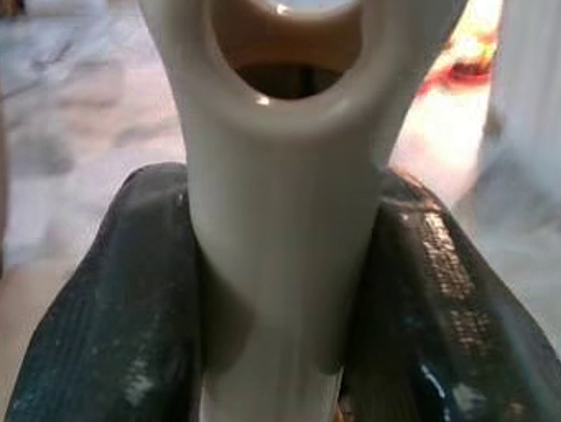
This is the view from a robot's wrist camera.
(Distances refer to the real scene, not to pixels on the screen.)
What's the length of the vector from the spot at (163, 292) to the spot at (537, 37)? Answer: 56.6 in.
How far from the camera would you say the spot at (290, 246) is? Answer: 2.7 in.
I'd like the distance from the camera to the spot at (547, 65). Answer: 52.6 in.
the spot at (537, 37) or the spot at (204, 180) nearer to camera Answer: The spot at (204, 180).
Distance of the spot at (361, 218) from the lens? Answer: 2.8 in.
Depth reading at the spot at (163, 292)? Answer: 2.6 in.
